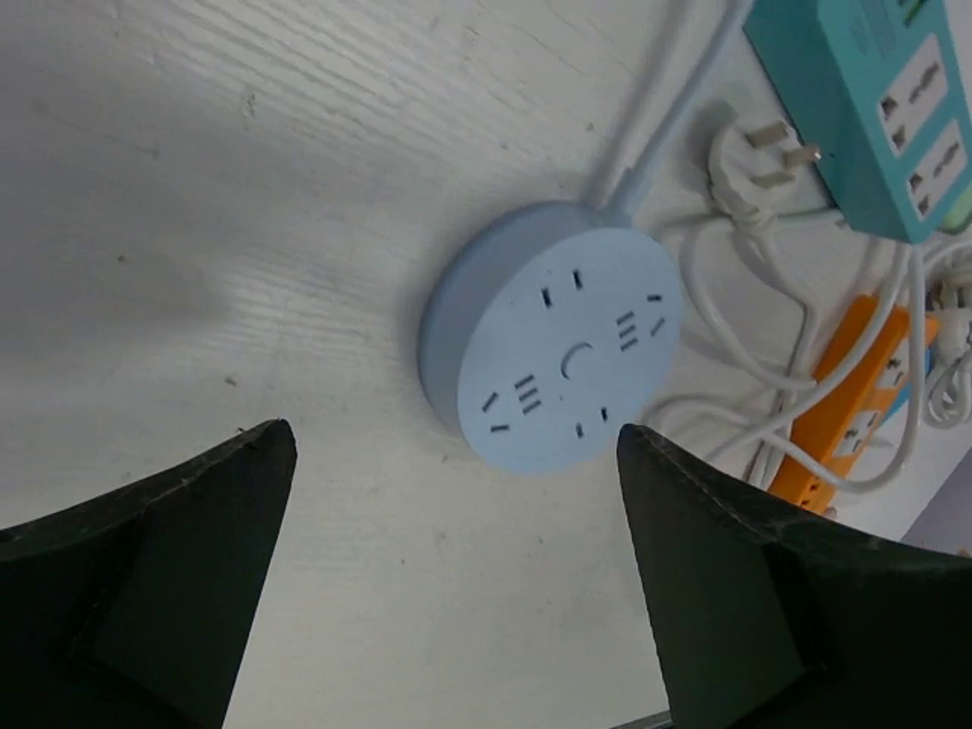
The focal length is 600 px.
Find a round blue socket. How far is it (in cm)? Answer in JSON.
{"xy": [552, 322], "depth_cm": 20.1}
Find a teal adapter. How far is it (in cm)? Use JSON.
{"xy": [861, 72], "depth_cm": 21.1}
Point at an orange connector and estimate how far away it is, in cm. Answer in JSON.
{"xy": [831, 432], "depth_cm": 36.0}
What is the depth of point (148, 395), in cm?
17.5
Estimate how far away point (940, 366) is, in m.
0.440
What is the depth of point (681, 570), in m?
0.104
